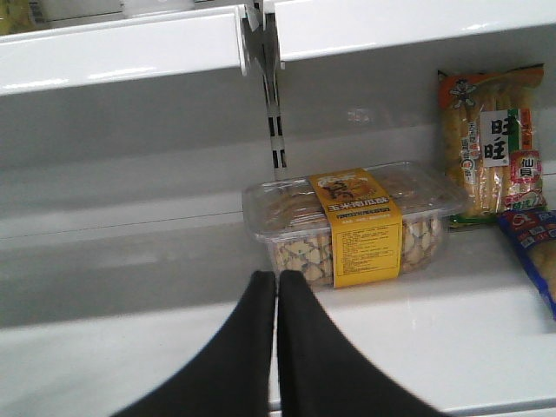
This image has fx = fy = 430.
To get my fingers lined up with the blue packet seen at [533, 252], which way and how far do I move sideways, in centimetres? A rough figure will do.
It comes to 27 cm to the right.

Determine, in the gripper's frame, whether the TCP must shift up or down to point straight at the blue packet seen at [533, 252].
It's down in the gripper's frame.

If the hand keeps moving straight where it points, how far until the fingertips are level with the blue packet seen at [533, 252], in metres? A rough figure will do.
0.30 m ahead.

